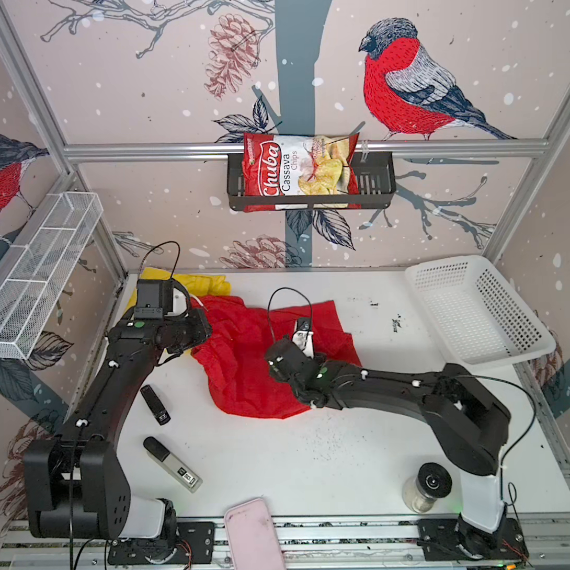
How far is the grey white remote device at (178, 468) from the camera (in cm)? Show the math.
Real size ~ 12.4 cm
Opposite edges: (156, 449), (200, 488)
Size in the image = sqrt((200 - 156)**2 + (488 - 449)**2) = 59 px
Focal length ~ 380 px
Distance = focal length * real size / size in the image = 380 * 12.4 / 59 = 79.9 cm
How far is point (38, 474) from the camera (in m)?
0.418
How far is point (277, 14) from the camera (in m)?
0.788
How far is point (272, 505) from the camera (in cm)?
78.8
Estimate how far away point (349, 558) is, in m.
0.731
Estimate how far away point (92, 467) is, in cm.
41.6
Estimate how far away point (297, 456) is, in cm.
86.0
